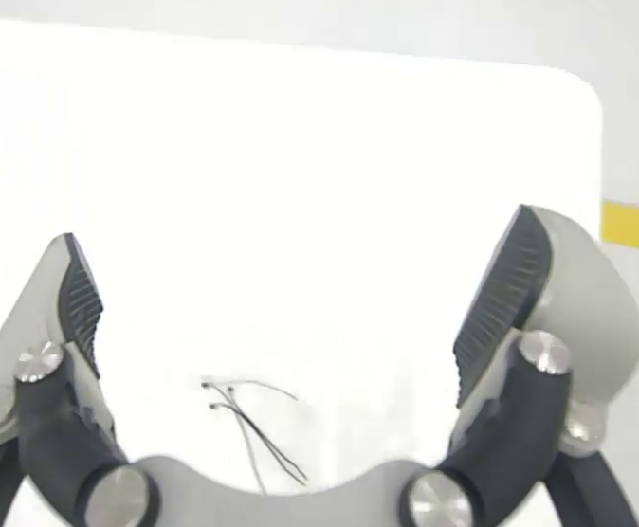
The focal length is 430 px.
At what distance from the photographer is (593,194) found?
386mm

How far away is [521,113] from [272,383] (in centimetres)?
34.5

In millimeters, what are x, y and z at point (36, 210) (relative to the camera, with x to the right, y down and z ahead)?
(-318, -60, 441)

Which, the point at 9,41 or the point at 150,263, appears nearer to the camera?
the point at 150,263

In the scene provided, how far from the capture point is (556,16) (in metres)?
1.195

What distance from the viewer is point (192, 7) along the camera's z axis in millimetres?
1381

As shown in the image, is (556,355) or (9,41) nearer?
(556,355)

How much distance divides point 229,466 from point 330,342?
12.7cm

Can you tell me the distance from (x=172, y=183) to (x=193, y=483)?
1.353ft

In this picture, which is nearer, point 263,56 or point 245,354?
point 245,354

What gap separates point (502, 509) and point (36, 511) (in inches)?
16.91

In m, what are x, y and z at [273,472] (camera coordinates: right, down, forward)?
(-0.039, 0.161, 0.355)

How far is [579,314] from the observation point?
0.087m

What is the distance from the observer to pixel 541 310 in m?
0.086

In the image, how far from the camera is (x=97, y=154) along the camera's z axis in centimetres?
45.4

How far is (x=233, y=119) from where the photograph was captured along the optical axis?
1.464ft

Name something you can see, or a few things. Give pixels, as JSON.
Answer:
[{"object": "zip tie", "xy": [251, 431]}]

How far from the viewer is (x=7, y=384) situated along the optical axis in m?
0.080
